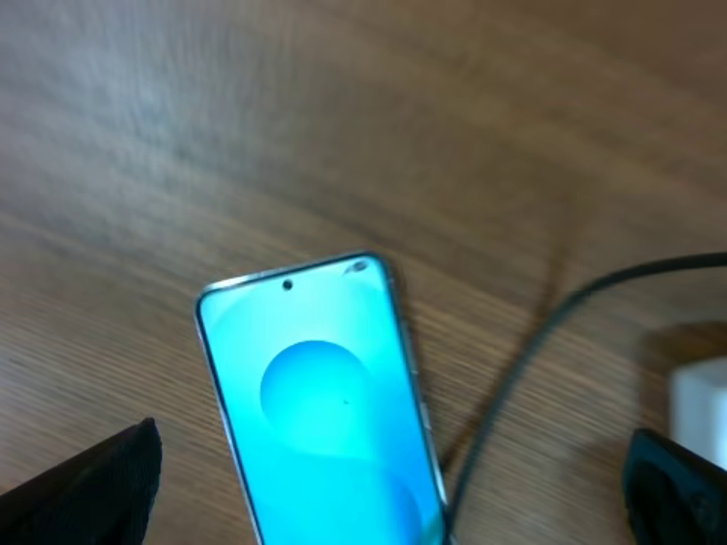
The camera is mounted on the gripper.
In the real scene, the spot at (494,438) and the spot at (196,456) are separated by 4.4 inches, point to point.
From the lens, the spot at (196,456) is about 7.4 inches away.
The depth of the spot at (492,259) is 6.9 inches.
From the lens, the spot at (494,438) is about 7.0 inches away.
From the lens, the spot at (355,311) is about 6.8 inches away.
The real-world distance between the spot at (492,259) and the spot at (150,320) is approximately 5.0 inches.
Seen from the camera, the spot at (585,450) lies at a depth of 7.0 inches.
